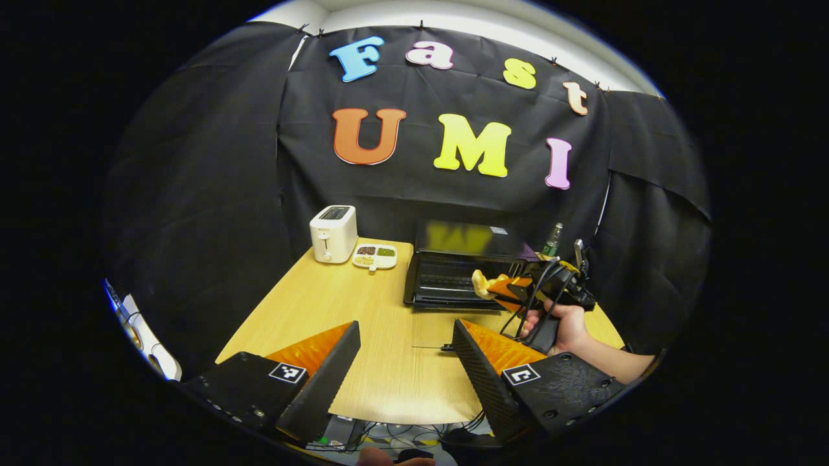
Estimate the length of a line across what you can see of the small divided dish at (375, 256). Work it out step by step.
True span ~ 14.0 cm
Opposite edges: (352, 257), (396, 257)
Span in pixels = 396 - 352 = 44 px
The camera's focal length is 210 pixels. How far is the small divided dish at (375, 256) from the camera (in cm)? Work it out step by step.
Distance = focal length * true span / span in pixels = 210 * 14.0 / 44 = 66.8 cm
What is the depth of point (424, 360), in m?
0.339
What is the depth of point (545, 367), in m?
0.062
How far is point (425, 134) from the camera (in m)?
0.712
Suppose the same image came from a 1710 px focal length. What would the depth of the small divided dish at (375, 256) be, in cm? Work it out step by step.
Distance = focal length * true span / span in pixels = 1710 * 14.0 / 44 = 544.1 cm
